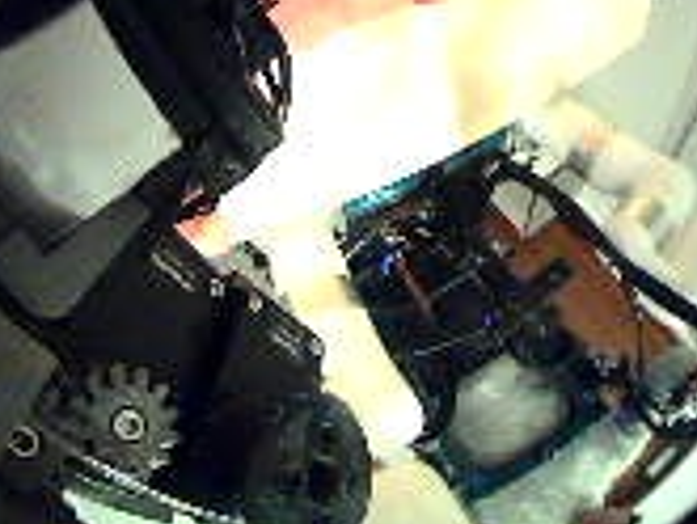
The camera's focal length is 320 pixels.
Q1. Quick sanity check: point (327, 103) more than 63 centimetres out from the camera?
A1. Nope.

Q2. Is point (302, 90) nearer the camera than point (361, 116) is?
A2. Yep.

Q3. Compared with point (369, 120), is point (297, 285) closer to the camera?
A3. Nope.

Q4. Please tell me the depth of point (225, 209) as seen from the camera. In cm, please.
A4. 35.6 centimetres.

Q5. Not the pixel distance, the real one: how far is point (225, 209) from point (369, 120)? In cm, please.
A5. 18.8 centimetres.

